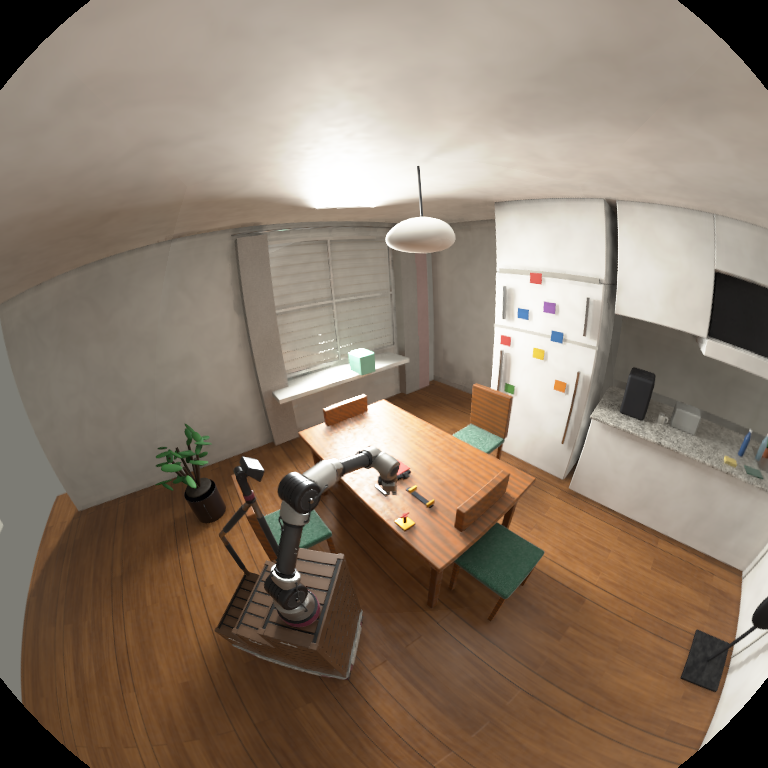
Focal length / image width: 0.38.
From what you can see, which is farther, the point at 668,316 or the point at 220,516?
the point at 220,516

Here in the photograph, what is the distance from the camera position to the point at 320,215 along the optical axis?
9.173 feet

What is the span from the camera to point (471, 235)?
3677mm

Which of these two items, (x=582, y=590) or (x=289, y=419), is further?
(x=289, y=419)

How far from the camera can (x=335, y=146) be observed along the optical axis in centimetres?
107.1

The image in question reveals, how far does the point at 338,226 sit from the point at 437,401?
2.911 meters

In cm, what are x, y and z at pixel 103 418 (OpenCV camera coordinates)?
(-313.9, 38.6, 216.7)

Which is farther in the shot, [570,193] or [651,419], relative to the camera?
[651,419]

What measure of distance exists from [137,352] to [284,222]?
86.56 inches

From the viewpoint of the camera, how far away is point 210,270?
259.1cm

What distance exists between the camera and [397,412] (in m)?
2.694

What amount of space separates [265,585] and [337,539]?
1.507m

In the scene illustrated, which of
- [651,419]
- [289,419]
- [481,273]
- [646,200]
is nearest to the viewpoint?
[646,200]

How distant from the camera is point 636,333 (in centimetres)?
213.1

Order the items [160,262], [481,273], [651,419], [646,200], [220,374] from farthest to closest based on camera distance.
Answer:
[481,273]
[220,374]
[160,262]
[651,419]
[646,200]

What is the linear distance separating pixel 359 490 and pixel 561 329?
2127 mm

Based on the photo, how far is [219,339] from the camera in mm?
2883

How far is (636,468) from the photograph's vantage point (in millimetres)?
1769

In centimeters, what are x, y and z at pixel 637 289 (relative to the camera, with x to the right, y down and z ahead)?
(197.5, -73.6, 157.6)

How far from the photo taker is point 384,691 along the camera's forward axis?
1.018 meters

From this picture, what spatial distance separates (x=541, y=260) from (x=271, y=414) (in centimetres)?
333.7

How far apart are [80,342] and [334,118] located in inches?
126.56

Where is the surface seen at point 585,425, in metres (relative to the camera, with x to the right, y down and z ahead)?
(2.049, 0.422, 2.452)
